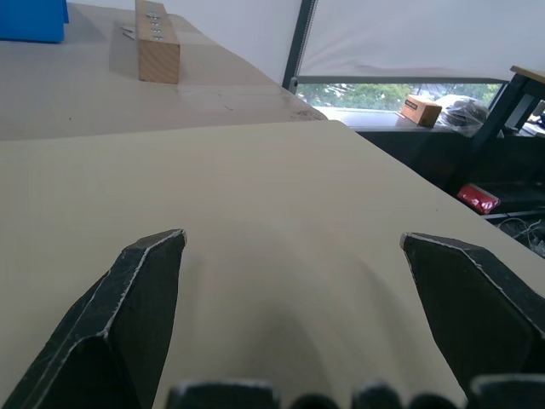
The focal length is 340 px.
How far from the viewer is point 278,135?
25.8 cm

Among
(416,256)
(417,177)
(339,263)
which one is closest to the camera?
(416,256)

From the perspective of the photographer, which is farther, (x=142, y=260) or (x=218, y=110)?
(x=218, y=110)

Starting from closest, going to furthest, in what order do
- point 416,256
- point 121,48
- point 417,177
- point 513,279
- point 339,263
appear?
point 513,279 < point 416,256 < point 339,263 < point 417,177 < point 121,48

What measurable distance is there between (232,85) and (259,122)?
82mm

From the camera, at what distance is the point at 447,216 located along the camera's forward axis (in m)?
0.21

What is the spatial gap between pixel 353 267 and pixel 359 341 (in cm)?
3.7

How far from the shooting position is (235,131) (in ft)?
0.81

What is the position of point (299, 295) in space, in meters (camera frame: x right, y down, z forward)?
(0.012, 0.035, 0.128)

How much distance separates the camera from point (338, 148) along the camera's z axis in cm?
26.4

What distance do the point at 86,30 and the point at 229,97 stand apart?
8.10 inches

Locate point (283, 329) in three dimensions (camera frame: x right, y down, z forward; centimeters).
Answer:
(0.5, 4.3, 11.5)

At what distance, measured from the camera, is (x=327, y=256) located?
149 millimetres

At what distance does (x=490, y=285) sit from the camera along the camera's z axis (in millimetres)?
66

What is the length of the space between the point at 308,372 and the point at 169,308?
5.1cm

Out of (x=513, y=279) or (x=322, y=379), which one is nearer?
(x=513, y=279)

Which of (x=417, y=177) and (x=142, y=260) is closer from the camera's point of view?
(x=142, y=260)

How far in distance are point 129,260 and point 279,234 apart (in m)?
0.09

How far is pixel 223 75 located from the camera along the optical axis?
1.149ft

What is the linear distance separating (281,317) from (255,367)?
21 millimetres

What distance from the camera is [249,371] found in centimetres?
10.1

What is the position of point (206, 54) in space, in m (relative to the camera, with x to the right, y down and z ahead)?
(-0.074, -0.179, 0.399)

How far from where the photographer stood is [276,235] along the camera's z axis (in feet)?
0.51
